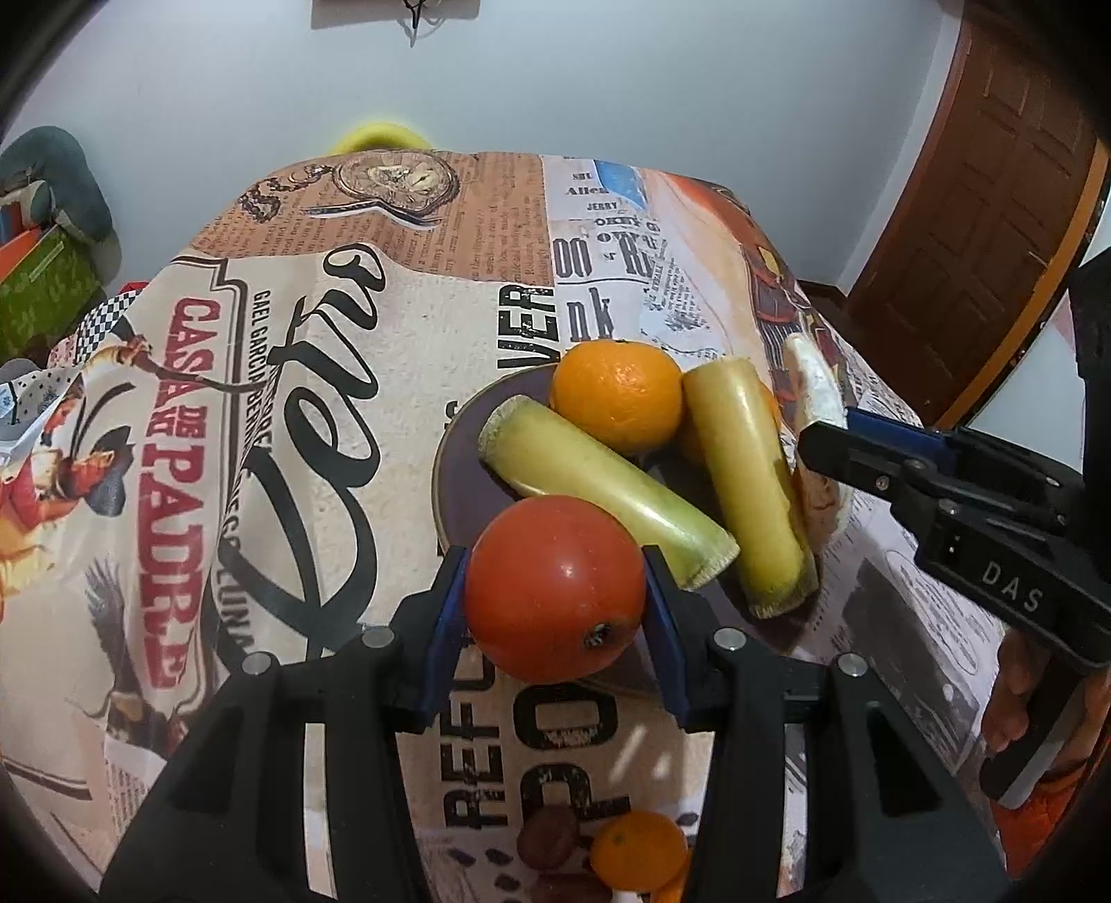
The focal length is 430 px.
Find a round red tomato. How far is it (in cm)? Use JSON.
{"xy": [553, 597], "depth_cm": 8.7}
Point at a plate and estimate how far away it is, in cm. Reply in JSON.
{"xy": [469, 493], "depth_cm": 17.4}
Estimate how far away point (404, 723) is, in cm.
6.2
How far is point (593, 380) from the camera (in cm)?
18.4
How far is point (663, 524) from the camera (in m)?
0.16
